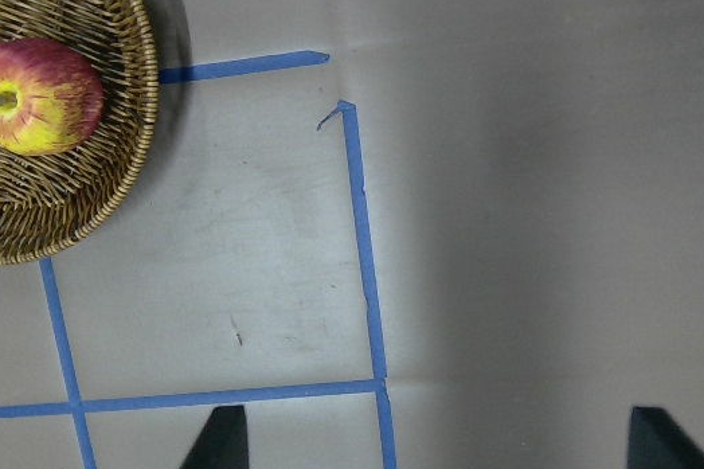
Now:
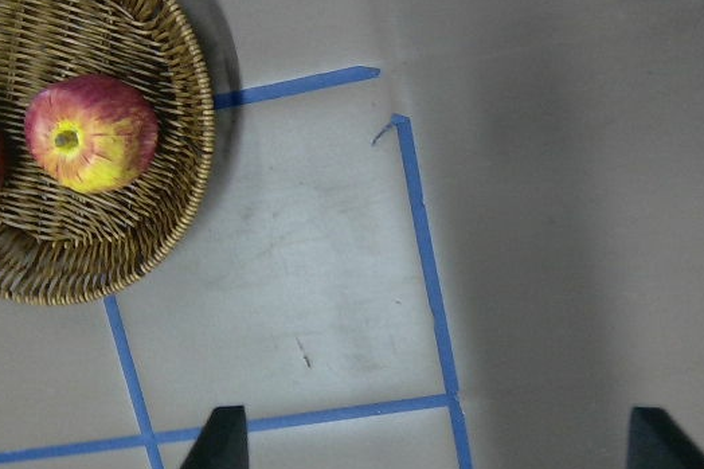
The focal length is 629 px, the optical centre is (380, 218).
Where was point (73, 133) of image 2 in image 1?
[13, 94]
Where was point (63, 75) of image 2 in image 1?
[13, 39]
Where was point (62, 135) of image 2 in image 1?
[2, 95]
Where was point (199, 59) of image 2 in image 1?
[146, 31]
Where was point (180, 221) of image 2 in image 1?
[118, 189]
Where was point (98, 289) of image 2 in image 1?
[31, 252]
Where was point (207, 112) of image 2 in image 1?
[151, 83]
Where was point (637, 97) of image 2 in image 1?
[573, 102]
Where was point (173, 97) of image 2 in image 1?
[122, 68]
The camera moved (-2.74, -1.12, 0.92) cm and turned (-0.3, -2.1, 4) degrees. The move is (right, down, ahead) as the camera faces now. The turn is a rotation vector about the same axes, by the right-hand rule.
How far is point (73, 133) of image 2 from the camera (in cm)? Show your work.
Same point in image 1: (13, 94)
Lens distortion: small
Without the rotation = (13, 94) rotated by (0.3, 2.1, -4) degrees = (35, 118)
Disparity in x = 35 - 73 = -38 px
Pixels from centre = 35 - 380 = -345 px
Depth = (focal length * move right - pixels from centre * move ahead) / disparity = (629 * (-2.74) - (-345) * 0.92) / (-38) = (-1723.46 - (-317.4)) / (-38) = -1406.06 / (-38) = 37.0 cm
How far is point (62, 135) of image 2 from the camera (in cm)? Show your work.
Same point in image 1: (2, 95)
Lens distortion: small
Without the rotation = (2, 95) rotated by (0.3, 2.1, -4) degrees = (25, 120)
Disparity in x = 25 - 62 = -37 px
Pixels from centre = 25 - 380 = -355 px
Depth = (focal length * move right - pixels from centre * move ahead) / disparity = (629 * (-2.74) - (-355) * 0.92) / (-37) = (-1723.46 - (-326.6)) / (-37) = -1396.86 / (-37) = 37.8 cm
